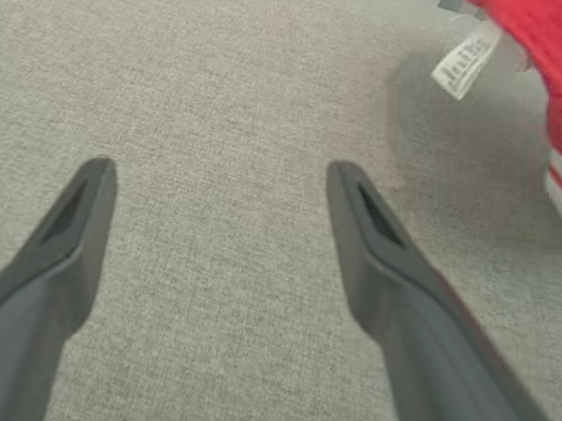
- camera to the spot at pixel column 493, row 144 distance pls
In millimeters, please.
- That's 311 mm.
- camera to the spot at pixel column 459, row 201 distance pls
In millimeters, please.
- That's 269 mm.
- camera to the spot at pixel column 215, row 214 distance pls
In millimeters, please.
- That's 223 mm.
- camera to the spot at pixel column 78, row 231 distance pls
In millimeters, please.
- That's 82 mm.
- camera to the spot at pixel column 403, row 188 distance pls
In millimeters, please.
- That's 264 mm.
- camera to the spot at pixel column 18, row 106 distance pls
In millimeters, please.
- That's 231 mm.
